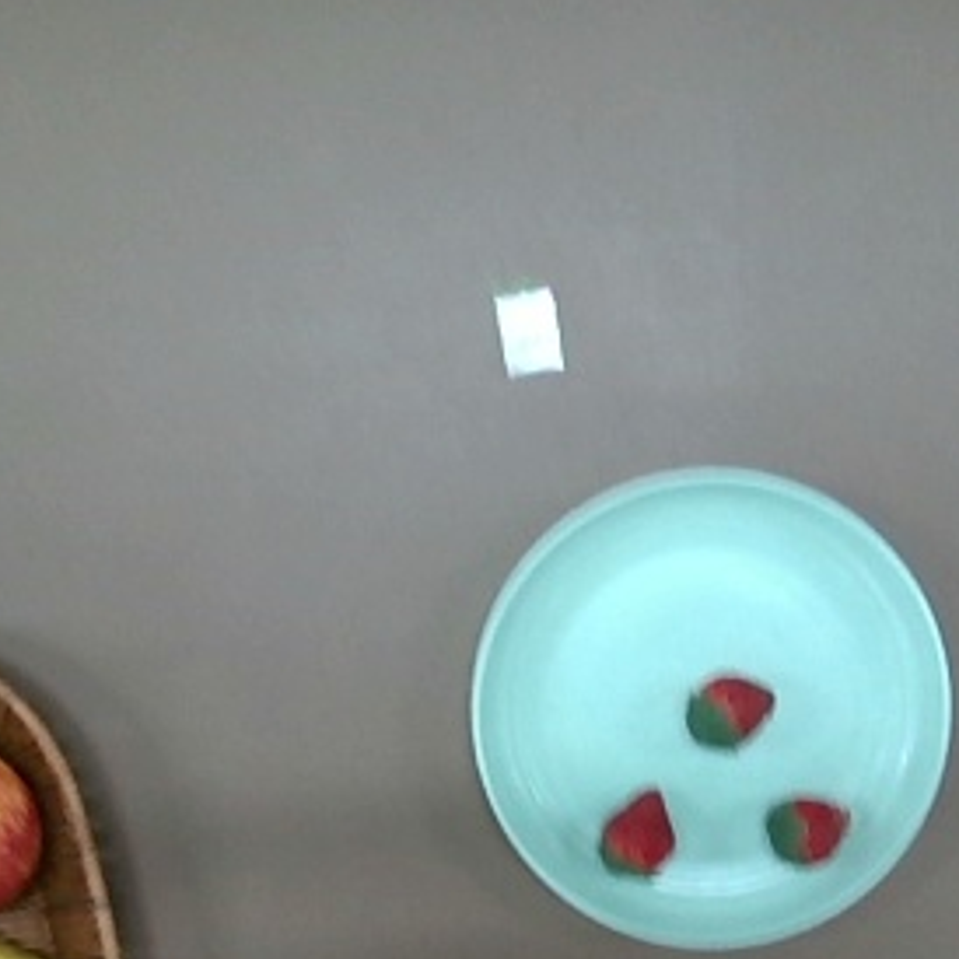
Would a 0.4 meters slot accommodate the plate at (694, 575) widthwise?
Yes
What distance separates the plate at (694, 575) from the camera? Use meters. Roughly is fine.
0.57 meters
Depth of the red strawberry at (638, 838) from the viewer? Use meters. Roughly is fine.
0.56 meters
